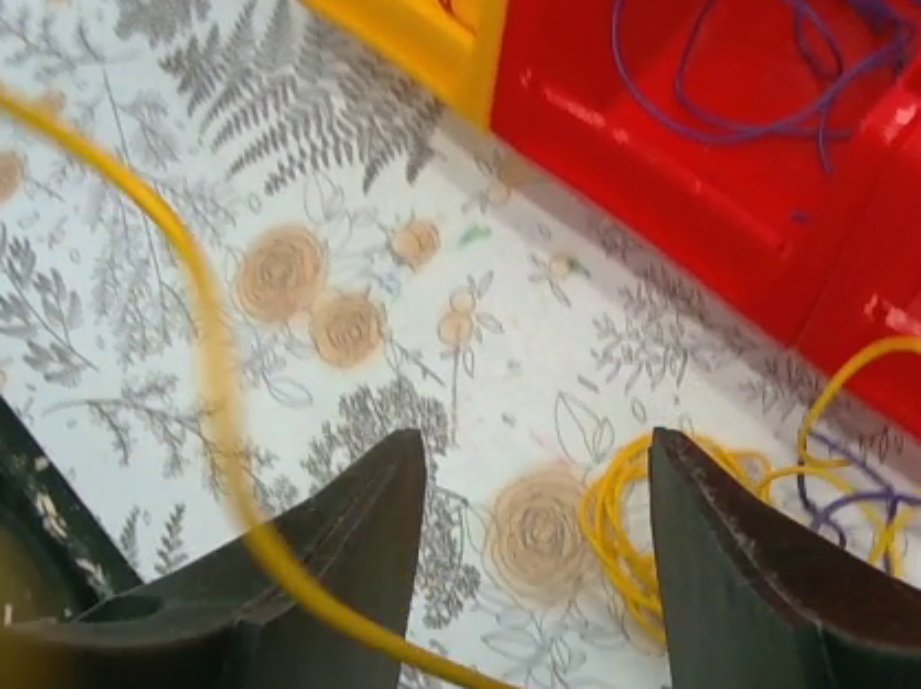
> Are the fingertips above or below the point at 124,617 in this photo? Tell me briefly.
In the photo, the fingertips are above the point at 124,617.
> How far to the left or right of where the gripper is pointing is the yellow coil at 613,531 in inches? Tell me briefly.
Best guess: 0.9 inches right.
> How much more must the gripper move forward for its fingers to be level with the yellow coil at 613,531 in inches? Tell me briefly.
1.6 inches ahead.
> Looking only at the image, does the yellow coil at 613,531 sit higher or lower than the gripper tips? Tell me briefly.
The yellow coil at 613,531 is lower in the image.
